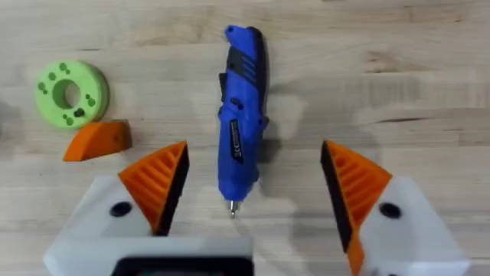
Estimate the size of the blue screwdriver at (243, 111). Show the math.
Physical span ≈ 19.9 cm
Endpoints: (243, 27), (243, 200)
Span in the image = 200 − 27 = 173 px
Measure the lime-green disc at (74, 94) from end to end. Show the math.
Physical span ≈ 9.1 cm
Endpoints: (35, 94), (108, 94)
Span in the image = 108 − 35 = 73 px
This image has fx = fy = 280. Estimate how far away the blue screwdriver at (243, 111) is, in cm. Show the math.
Depth = focal length × physical span ÷ span in the image = 280 × 19.9 ÷ 173 = 32.2 cm
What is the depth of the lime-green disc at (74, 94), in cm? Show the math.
Depth = focal length × physical span ÷ span in the image = 280 × 9.1 ÷ 73 = 34.9 cm
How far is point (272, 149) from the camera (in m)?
0.36
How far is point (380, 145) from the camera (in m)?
0.35
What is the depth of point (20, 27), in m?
0.37
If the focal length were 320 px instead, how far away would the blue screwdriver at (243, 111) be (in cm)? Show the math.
Depth = focal length × physical span ÷ span in the image = 320 × 19.9 ÷ 173 = 36.8 cm
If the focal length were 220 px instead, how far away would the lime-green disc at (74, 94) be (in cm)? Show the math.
Depth = focal length × physical span ÷ span in the image = 220 × 9.1 ÷ 73 = 27.4 cm
